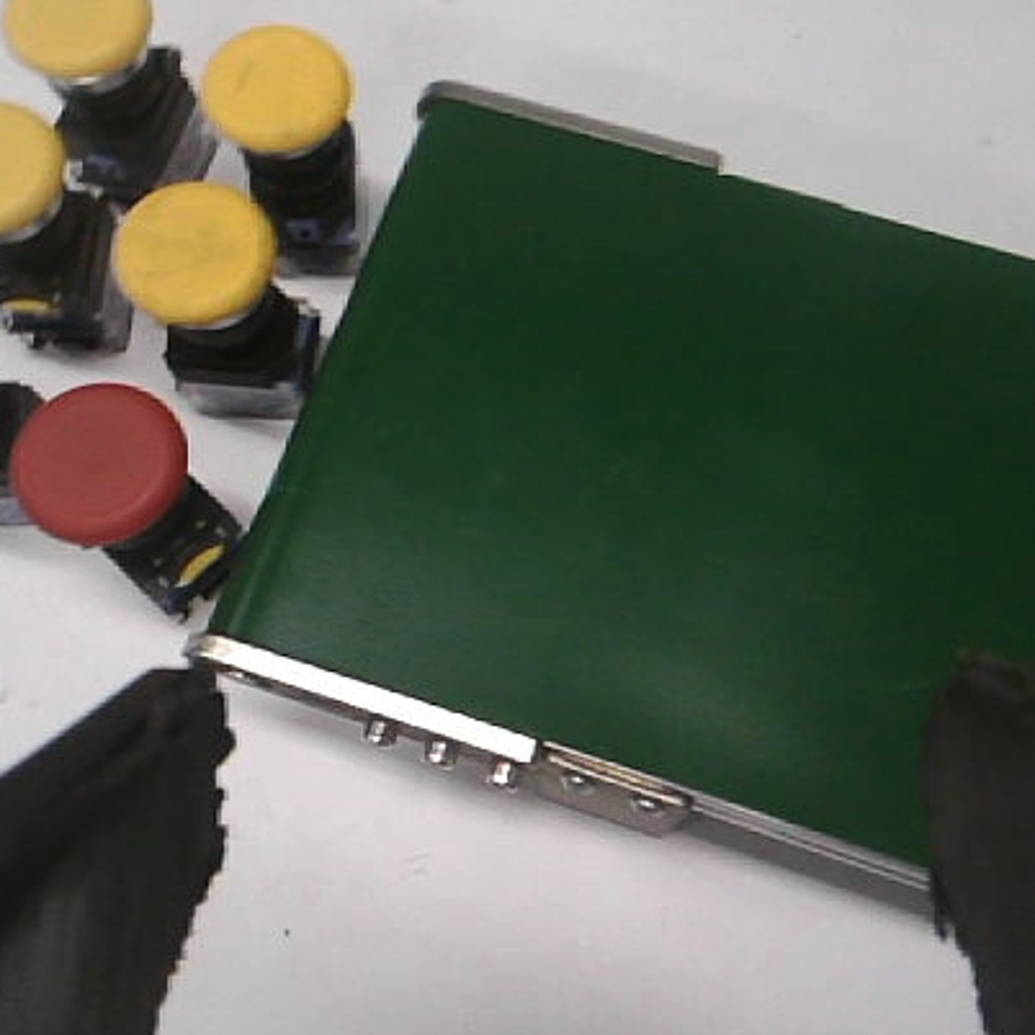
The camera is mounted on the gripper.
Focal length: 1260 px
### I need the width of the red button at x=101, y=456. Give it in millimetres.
38

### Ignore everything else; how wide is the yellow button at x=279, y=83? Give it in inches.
1.5

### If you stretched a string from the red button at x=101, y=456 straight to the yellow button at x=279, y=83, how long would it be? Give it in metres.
0.107

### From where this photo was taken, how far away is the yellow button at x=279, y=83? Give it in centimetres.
32.1

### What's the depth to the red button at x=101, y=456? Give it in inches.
11.0

